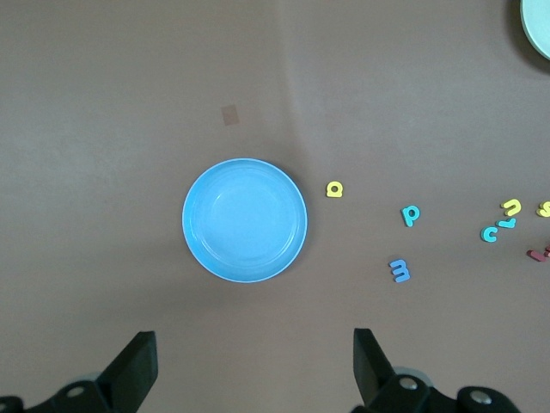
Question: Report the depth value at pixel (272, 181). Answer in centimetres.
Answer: 53.2 cm

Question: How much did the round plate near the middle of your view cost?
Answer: I can't tell its price from the photo

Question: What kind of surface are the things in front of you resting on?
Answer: They are resting on a plain, greyish-brown surface.

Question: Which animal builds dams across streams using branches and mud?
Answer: The beaver

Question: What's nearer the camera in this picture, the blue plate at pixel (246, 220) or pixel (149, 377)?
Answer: pixel (149, 377)

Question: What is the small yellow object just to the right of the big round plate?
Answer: A yellow toy letter

